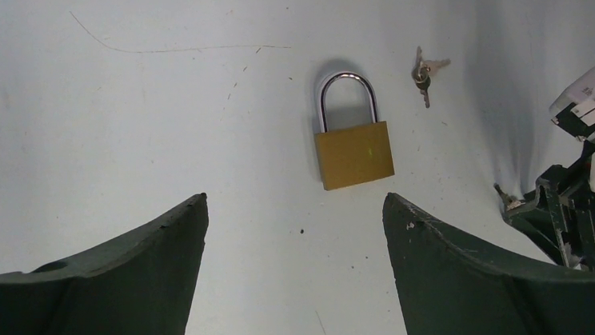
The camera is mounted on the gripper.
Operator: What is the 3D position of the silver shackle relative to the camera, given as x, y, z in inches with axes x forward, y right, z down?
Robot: (12.0, 1.6, -2.9)
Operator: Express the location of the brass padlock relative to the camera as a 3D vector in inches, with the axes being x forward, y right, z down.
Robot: (11.7, 1.9, -0.4)
